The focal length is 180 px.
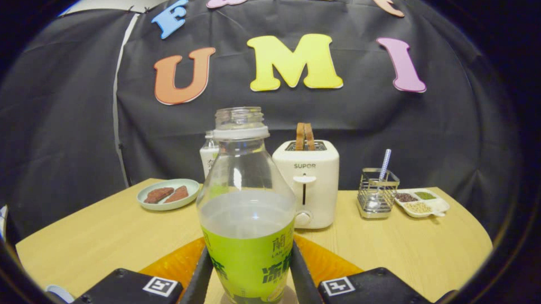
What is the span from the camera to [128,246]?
0.765 ft

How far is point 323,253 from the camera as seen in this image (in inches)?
4.05

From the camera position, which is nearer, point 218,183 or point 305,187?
point 218,183

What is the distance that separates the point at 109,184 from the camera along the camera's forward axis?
641 millimetres

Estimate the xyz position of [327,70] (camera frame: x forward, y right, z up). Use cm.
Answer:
(53.9, 20.2, 32.2)

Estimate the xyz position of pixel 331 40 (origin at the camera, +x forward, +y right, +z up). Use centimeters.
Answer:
(50.9, 23.8, 48.0)

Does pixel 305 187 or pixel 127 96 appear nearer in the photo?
pixel 305 187

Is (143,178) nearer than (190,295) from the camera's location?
No

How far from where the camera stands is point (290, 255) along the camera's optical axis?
113mm

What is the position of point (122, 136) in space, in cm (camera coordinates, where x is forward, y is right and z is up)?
(70.0, -75.5, 11.2)

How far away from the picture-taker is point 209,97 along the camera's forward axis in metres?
0.621

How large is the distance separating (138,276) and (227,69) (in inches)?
27.72

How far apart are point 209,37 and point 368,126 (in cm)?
74.0

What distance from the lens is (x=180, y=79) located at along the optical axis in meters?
0.625

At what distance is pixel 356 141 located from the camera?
22.07 inches

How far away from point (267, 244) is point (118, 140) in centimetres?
101.4

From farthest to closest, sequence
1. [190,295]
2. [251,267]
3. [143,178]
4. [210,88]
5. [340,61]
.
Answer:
[143,178]
[210,88]
[340,61]
[251,267]
[190,295]

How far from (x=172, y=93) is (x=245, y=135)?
2.351ft

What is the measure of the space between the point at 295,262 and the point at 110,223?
506 millimetres

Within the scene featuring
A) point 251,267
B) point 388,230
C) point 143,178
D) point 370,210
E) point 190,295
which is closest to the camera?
point 190,295

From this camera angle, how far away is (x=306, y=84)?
1.854ft

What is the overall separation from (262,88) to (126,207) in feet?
2.113

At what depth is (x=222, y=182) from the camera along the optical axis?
0.322 feet
